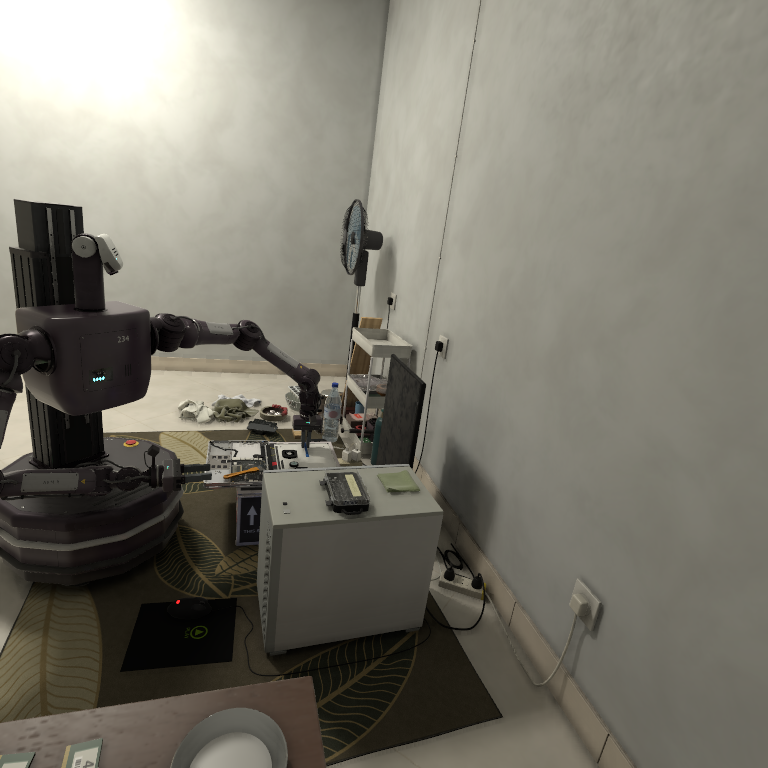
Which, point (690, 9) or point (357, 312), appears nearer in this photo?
point (690, 9)

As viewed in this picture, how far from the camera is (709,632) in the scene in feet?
2.852

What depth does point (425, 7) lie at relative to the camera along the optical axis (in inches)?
91.63

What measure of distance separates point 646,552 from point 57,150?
336.1 cm

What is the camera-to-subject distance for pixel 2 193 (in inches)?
106.29

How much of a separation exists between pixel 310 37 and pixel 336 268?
1.347 meters

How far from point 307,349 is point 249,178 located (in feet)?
3.844

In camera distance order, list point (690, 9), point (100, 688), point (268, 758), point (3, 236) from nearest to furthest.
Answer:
point (268, 758) → point (690, 9) → point (100, 688) → point (3, 236)

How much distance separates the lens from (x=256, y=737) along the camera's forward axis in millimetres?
484

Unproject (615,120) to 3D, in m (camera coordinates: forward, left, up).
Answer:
(1.125, -0.540, 0.615)

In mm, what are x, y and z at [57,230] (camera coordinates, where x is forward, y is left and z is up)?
(1311, 888, 418)

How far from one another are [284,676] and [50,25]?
3281 mm

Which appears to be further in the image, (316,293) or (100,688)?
(316,293)

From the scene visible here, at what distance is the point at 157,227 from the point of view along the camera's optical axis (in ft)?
9.722

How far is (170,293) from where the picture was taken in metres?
3.107

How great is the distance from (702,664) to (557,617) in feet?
1.379

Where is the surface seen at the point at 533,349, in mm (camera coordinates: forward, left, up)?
(1405, -436, 101)

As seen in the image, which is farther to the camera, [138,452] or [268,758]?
[138,452]

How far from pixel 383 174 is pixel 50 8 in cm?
190.2

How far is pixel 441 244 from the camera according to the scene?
6.707ft

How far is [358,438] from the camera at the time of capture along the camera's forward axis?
2424 mm

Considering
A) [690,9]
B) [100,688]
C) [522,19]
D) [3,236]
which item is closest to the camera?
[690,9]

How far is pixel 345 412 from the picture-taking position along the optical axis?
282.8 centimetres
